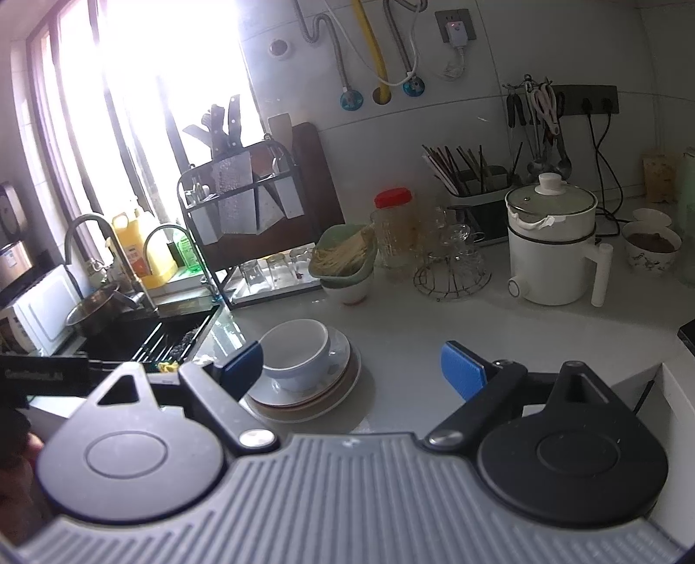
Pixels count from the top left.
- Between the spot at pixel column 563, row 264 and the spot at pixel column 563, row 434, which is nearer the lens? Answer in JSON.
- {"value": "spot at pixel column 563, row 434"}
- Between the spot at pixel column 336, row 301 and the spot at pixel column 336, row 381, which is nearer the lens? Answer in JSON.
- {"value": "spot at pixel column 336, row 381"}
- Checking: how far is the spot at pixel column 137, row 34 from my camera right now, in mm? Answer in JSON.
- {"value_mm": 652}
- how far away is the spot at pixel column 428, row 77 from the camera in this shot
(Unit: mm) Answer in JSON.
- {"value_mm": 644}
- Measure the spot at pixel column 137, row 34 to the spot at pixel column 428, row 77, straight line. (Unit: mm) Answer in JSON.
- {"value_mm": 973}
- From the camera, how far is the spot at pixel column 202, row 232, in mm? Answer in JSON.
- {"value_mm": 715}
